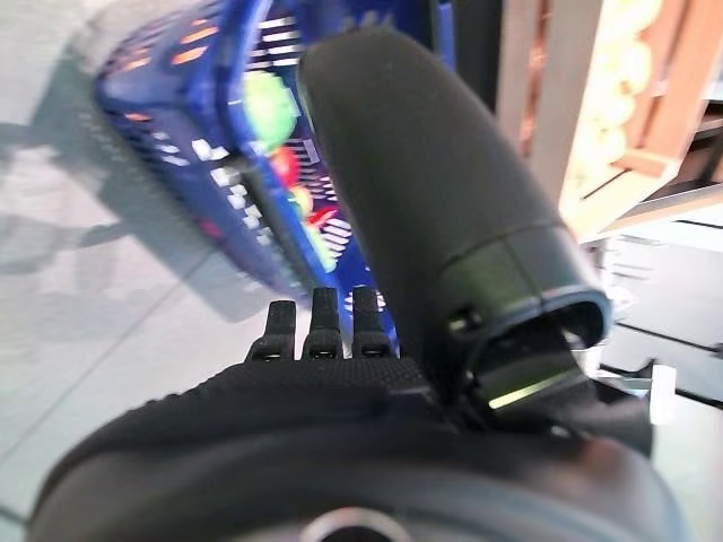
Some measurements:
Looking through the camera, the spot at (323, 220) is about 61.6 centimetres away.
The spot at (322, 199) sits 62.1 centimetres from the camera.
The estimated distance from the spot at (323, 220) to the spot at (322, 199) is 4.0 centimetres.
